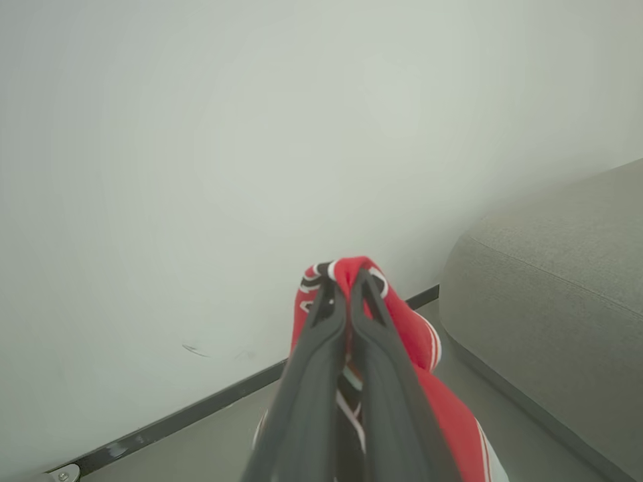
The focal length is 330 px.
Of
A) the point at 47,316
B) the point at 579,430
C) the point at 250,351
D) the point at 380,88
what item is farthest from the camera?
the point at 250,351

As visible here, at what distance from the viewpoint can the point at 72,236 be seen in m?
0.49

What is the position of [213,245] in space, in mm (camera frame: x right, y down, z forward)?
(-183, 7, 580)

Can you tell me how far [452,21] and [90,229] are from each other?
2.375ft

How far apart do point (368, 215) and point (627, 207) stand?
0.46 meters

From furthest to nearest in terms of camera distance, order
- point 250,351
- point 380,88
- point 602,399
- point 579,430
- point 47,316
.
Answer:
point 250,351 → point 380,88 → point 47,316 → point 579,430 → point 602,399

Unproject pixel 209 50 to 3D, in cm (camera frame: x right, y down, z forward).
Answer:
(-15.9, -27.3, 47.0)

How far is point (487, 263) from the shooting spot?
1.706 ft

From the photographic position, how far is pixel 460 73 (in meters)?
0.65

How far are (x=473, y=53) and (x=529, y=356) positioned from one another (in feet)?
1.97

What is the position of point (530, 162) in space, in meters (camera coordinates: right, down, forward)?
(0.588, -0.222, 0.861)

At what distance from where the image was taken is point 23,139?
42.7 centimetres

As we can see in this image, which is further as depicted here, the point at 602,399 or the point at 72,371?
the point at 72,371

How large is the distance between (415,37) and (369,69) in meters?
0.12

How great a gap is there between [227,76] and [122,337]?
0.45 m

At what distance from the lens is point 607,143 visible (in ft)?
3.33

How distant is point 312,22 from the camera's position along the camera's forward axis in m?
0.51

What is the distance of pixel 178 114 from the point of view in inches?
19.18

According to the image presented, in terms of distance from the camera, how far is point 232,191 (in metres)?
0.56

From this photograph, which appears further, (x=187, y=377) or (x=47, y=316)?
(x=187, y=377)

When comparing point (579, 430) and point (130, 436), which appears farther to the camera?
point (130, 436)

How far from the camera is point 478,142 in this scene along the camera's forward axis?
0.75m

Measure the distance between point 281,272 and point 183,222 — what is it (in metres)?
0.20
